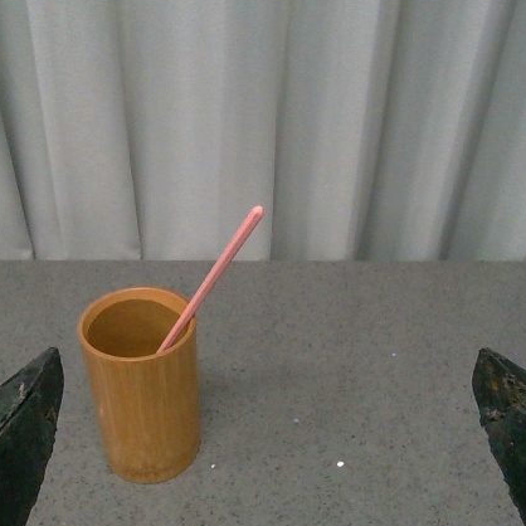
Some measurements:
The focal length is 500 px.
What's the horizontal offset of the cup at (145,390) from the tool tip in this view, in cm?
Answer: From here, 5.6 cm left.
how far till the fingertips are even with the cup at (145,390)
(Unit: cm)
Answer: About 16.2 cm.
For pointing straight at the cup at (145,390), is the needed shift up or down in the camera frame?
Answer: Down from the camera's view.
